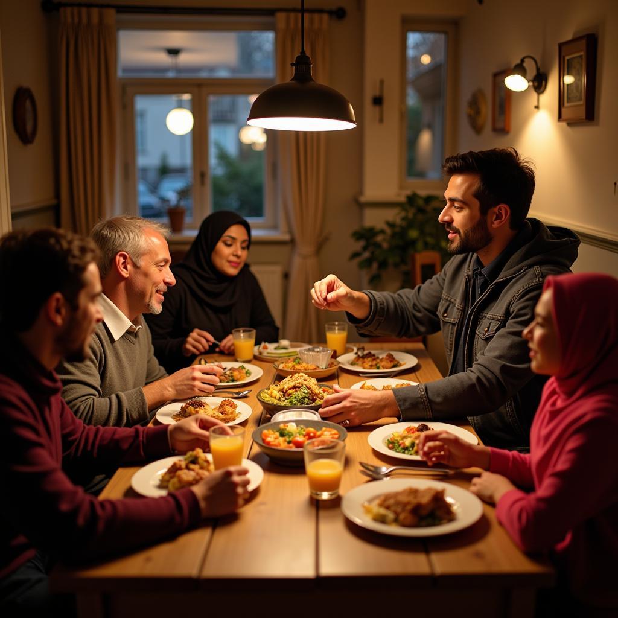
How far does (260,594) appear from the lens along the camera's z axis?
131 cm

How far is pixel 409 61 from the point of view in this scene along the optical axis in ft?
16.9

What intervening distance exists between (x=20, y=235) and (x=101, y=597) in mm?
712

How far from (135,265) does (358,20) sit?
348cm

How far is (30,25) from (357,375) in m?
3.59

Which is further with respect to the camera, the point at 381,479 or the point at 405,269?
the point at 405,269

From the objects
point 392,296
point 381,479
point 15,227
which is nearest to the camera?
point 381,479

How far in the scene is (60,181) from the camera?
5.02m

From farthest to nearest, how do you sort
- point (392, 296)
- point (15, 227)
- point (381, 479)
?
point (15, 227) → point (392, 296) → point (381, 479)

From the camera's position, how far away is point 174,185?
18.0 ft

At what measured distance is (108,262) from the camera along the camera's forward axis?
7.46 ft

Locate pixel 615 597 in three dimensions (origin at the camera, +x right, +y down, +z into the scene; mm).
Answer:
(617, 581, 1403)

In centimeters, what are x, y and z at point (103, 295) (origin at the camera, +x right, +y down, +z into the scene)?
(-66, -4, 224)

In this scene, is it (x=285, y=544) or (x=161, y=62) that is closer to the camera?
(x=285, y=544)

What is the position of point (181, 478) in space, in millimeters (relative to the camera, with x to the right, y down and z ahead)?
(-280, 373, 1537)

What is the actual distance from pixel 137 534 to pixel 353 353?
1.57 meters

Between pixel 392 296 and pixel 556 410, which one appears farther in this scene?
pixel 392 296

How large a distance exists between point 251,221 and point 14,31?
6.86 ft

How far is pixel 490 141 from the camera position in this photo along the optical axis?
4391mm

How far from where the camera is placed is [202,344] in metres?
2.96

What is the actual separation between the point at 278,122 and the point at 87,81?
3.01 m

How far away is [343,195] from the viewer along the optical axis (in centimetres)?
530

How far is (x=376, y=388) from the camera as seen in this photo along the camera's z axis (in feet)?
7.55
